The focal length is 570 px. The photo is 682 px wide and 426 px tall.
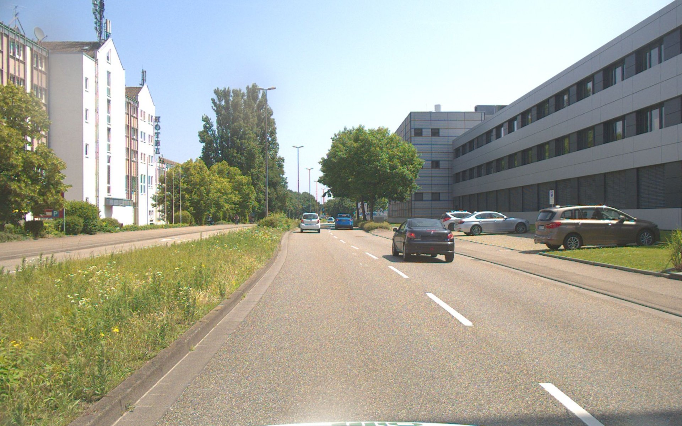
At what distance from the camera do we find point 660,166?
30667 mm

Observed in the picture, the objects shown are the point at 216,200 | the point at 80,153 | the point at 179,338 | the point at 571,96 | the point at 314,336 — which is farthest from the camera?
the point at 216,200

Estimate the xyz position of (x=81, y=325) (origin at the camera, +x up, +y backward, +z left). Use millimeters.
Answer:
(-1070, -5577, 2577)

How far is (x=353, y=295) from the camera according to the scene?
10931 millimetres

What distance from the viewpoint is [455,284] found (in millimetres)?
12632

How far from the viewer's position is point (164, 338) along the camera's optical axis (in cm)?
596

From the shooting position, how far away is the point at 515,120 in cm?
5482

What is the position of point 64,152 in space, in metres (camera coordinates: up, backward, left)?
(5.23, -55.22, 27.18)

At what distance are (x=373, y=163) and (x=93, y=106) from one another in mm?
29196

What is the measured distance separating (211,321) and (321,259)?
12.2 metres

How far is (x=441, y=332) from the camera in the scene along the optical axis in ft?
24.8

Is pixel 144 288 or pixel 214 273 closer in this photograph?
pixel 144 288

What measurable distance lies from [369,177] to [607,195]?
29.7 m

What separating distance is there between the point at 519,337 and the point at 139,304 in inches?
186

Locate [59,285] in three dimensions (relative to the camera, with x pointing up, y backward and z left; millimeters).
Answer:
(-978, -7782, 3897)

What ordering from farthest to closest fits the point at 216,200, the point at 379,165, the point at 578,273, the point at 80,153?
the point at 216,200 → the point at 379,165 → the point at 80,153 → the point at 578,273

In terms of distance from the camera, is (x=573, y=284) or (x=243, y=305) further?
(x=573, y=284)

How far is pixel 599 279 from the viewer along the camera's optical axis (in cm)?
1327

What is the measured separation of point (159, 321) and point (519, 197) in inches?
1994

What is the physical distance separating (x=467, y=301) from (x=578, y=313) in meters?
1.97

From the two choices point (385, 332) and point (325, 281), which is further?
point (325, 281)

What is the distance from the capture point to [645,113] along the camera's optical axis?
33377 mm

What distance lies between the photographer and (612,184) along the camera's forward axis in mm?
35934
